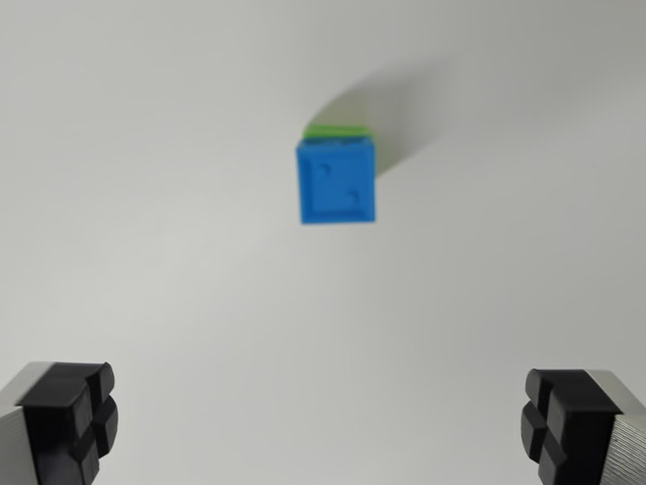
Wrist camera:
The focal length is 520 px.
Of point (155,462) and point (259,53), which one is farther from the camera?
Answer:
Point (155,462)
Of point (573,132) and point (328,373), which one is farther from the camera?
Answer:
Point (328,373)
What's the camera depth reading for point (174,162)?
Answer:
0.461 m
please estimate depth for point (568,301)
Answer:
0.487 m
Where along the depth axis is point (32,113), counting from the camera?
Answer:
0.453 m
